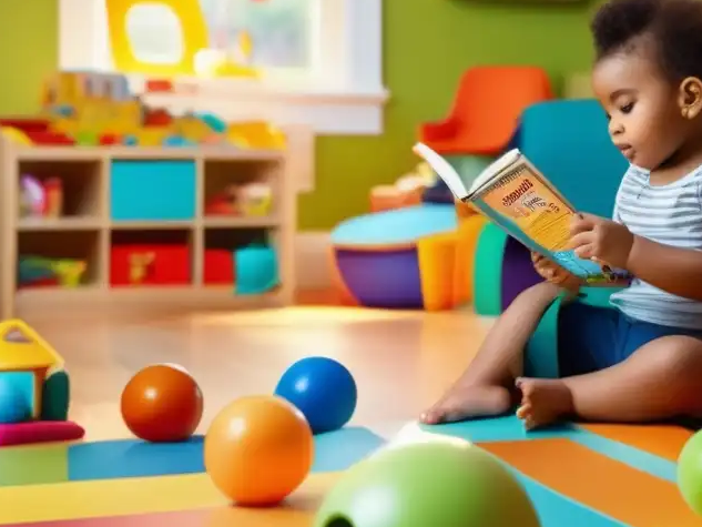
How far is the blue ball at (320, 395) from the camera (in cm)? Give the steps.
Opposite edges: (293, 363), (349, 420)
Actual span ≈ 10.5 cm
Span in pixels = √((349 - 293)² + (420 - 363)²) = 80 px
Focal length ≈ 1320 px
Distance from the camera = focal length × actual span / span in pixels = 1320 × 10.5 / 80 = 173.2 cm
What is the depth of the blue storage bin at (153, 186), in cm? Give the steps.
Opposite edges: (109, 190), (196, 190)
Actual span ≈ 24.0 cm
Span in pixels = 196 - 109 = 87 px
Distance from the camera = focal length × actual span / span in pixels = 1320 × 24.0 / 87 = 364.1 cm
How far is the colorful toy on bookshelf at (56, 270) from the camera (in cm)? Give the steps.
Opposite edges: (17, 270), (86, 270)
Actual span ≈ 18.6 cm
Span in pixels = 86 - 17 = 69 px
Distance from the camera = focal length × actual span / span in pixels = 1320 × 18.6 / 69 = 355.8 cm
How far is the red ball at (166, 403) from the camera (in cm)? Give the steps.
Opposite edges: (119, 403), (203, 403)
Actual span ≈ 10.6 cm
Span in pixels = 203 - 119 = 84 px
Distance from the camera = focal length × actual span / span in pixels = 1320 × 10.6 / 84 = 166.6 cm
